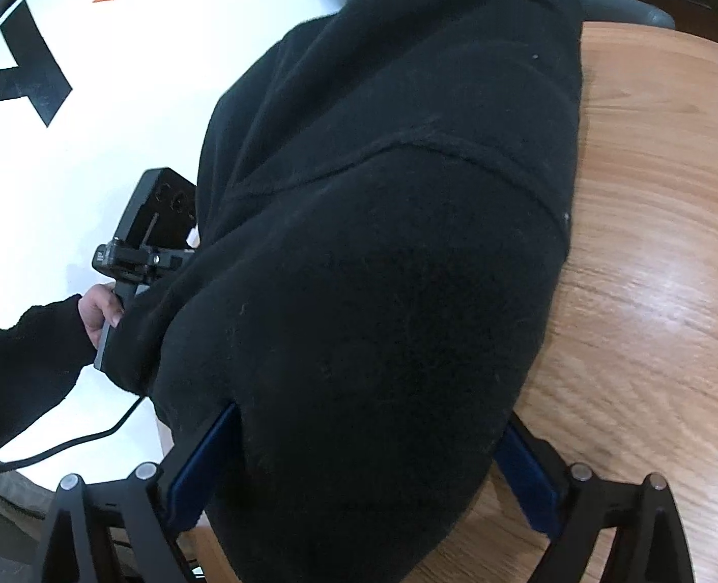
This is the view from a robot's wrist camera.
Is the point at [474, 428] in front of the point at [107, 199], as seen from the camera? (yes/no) Yes
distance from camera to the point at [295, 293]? 4 inches
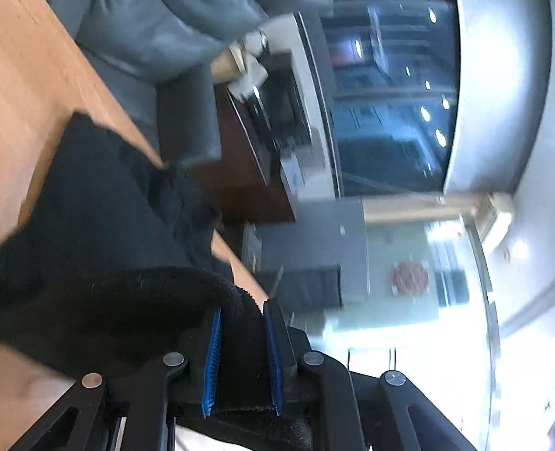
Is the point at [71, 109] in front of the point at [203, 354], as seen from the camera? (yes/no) No
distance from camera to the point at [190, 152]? 35 inches
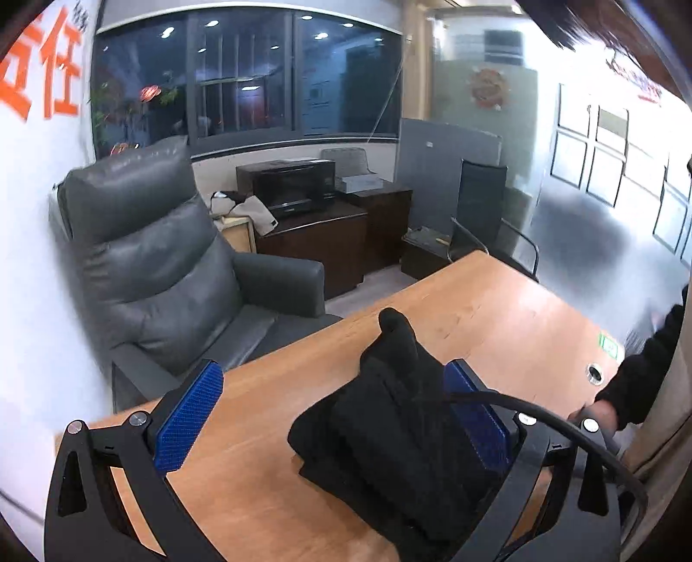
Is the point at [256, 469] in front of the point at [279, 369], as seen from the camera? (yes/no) Yes
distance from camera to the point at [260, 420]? 16 inches
